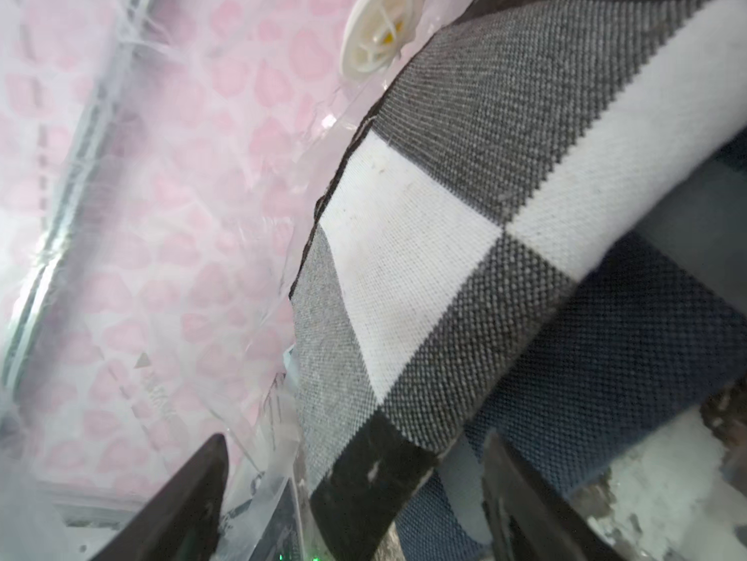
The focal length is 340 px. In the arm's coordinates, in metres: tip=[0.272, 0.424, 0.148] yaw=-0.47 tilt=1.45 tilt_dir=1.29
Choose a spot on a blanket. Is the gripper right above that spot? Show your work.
Blanket: at (448, 219)
Spot straight below the gripper: (627, 534)
Error right in the image ≈ 0.042 m, ignoring height (the point only appears left of the landing spot because of the viewpoint)
Error up in the image ≈ 0.073 m
Image right, in the arm's axes = (cos(yaw), sin(yaw)) = (cos(-0.47), sin(-0.47)) = (0.892, -0.453)
Image up, in the arm's axes = (-sin(yaw), cos(yaw)) = (0.453, 0.892)
Move = error right · image right + error up · image up = 0.042 · (0.892, -0.453) + 0.073 · (0.453, 0.892) = (0.071, 0.046) m
Target = tip + move = (0.272, 0.424) + (0.071, 0.046) = (0.343, 0.470) m
Length of the move = √(0.071² + 0.046²) = 0.085 m
Lined up (within 0.02 m)? 0.085 ≥ 0.02, so no
